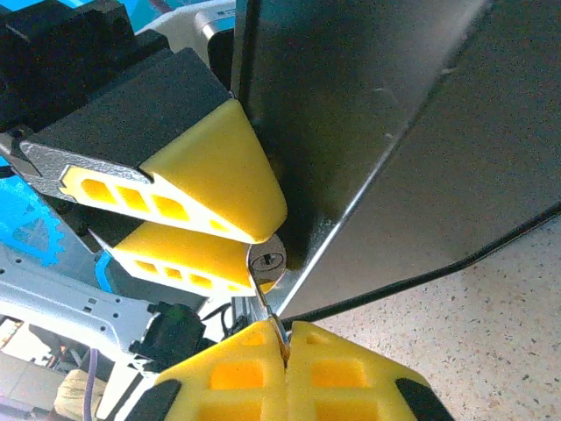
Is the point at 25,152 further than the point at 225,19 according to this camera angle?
No

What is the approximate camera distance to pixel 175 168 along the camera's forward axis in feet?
0.28

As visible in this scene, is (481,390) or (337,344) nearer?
(337,344)

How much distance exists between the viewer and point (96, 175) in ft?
0.29

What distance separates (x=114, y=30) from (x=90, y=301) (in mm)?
351

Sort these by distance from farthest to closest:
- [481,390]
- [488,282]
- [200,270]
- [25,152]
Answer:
[488,282], [481,390], [200,270], [25,152]

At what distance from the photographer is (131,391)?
2.905 ft

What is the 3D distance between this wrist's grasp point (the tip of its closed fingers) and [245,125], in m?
0.06

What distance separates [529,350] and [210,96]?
229 millimetres

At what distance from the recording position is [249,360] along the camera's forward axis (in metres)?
0.07

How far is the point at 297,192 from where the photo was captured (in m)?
0.10

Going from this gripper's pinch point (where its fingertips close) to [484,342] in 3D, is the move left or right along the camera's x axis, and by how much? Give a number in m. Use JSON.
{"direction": "right", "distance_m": 0.134}

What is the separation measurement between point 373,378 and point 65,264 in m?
0.79

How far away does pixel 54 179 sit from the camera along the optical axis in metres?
0.10

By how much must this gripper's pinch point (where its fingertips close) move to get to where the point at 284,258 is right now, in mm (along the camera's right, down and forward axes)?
(-1, -20, 19)

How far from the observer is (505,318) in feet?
0.73

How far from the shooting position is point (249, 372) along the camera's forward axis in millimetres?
73

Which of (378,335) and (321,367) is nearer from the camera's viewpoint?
(321,367)

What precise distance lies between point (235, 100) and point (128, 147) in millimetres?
32

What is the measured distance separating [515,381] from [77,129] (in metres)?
0.25

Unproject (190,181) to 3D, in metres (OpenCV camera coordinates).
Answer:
(-0.023, -0.008, 0.087)

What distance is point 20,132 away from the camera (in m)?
0.10

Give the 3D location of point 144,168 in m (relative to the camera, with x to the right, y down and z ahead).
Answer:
(-0.034, -0.011, 0.084)

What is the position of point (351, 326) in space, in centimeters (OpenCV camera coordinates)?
(7.0, 11.2, 34.0)

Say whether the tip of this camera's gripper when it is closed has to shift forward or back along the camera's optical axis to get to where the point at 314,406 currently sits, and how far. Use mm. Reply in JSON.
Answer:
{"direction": "back", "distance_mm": 36}

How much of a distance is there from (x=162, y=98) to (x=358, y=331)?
29.4 cm

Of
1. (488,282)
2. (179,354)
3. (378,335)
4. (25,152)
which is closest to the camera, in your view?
(25,152)
